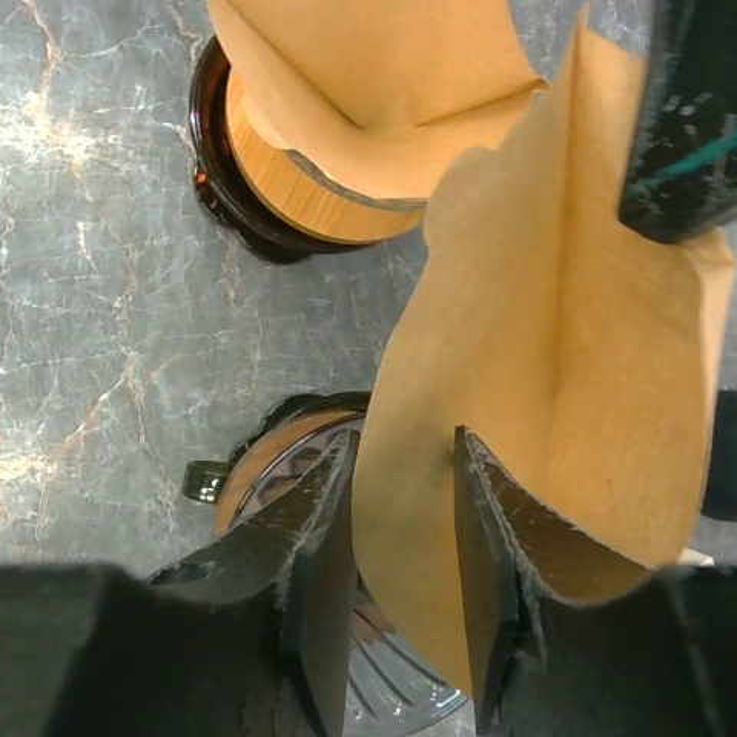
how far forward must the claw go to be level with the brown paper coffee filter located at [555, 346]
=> 0.015m
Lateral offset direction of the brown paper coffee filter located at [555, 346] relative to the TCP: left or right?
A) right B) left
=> A)
